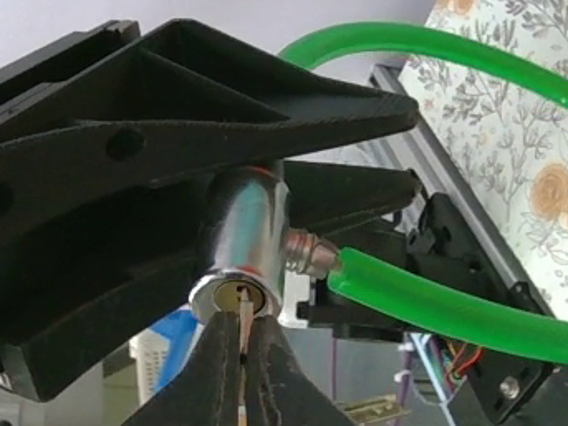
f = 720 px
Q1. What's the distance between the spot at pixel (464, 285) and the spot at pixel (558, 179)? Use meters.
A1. 0.103

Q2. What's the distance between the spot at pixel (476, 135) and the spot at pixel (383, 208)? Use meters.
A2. 0.425

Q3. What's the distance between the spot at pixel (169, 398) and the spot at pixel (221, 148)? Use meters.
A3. 0.094

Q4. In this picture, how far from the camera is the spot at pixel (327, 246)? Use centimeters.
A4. 18.5

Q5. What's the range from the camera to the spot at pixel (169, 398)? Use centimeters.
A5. 9.4

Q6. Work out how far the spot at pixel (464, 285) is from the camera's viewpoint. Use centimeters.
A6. 54.7

